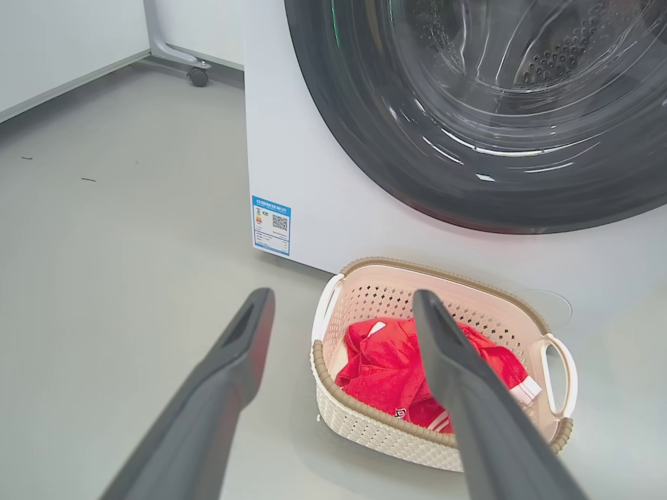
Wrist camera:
Which has the lower depth value, point [169, 240] or point [291, 381]? Reply in plain English.
Point [291, 381].
Checking: how far is point [170, 210] from my camera right now? Report lengths in millimeters. Reply in plain English.
Estimated at 615 millimetres.
distance camera point [322, 484]
Report lengths in millimeters. Reply in plain English.
Close to 400 millimetres.
How far is point [149, 61] located from point [322, 484]? Report lengths in millimeters. Reply in plain English.
Straight line: 1094 millimetres.
What is the depth value of point [149, 61]? Report lengths in millimeters. Reply in plain English.
The depth is 958 millimetres.
What depth does the camera see point [218, 246] at? Report lengths in millimeters. Reply in plain English.
Approximately 586 millimetres.
How much distance separates the camera from point [22, 241]? Report lengths in millimeters. Reply in plain English.
Approximately 513 millimetres.
